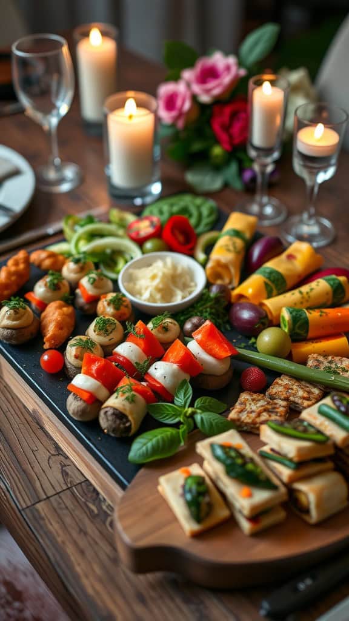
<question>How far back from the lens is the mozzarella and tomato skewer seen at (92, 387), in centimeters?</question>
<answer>Approx. 90.1 centimetres.</answer>
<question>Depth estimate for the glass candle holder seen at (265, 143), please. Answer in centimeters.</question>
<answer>Approx. 112.4 centimetres.</answer>
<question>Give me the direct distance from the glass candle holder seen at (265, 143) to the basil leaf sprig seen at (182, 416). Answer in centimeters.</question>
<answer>Approx. 38.7 centimetres.</answer>
